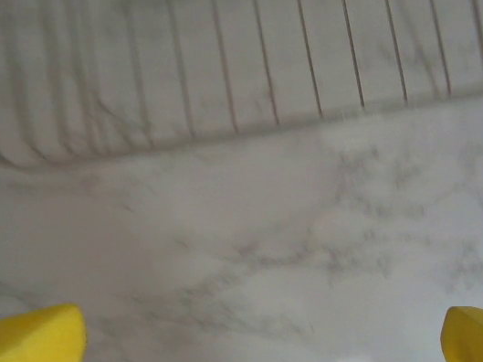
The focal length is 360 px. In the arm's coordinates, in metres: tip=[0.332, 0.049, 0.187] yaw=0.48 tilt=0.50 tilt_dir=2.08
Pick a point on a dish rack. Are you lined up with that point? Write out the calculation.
Dish rack: pixel (119, 58)
Spot straight below the gripper: (267, 250)
Error right in the image ≈ -0.115 m
Error up in the image ≈ 0.145 m
Image right, in the arm's axes = (cos(yaw), sin(yaw)) = (cos(0.48), sin(0.48)) = (0.887, 0.462)
Image up, in the arm's axes = (-sin(yaw), cos(yaw)) = (-0.462, 0.887)
Move = error right × image right + error up × image up = -0.115 × (0.887, 0.462) + 0.145 × (-0.462, 0.887) = (-0.169, 0.075) m
Goal = tip + move = (0.332, 0.049) + (-0.169, 0.075) = (0.163, 0.124) m
Length of the move = √((-0.169)² + 0.075²) = 0.185 m
Lined up (within 0.02 m)? 0.185 ≥ 0.02, so no
